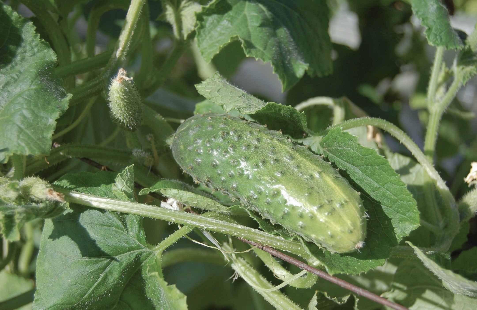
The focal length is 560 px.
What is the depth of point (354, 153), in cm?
27.1
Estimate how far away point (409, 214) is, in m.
0.268
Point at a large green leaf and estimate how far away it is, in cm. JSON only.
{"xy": [376, 202], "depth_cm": 27.3}
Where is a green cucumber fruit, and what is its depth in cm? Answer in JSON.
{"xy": [273, 178], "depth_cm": 26.0}
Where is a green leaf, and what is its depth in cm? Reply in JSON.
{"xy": [96, 253], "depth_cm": 27.0}
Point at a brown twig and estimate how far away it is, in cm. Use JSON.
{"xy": [327, 276], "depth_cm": 25.7}
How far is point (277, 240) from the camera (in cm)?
27.2
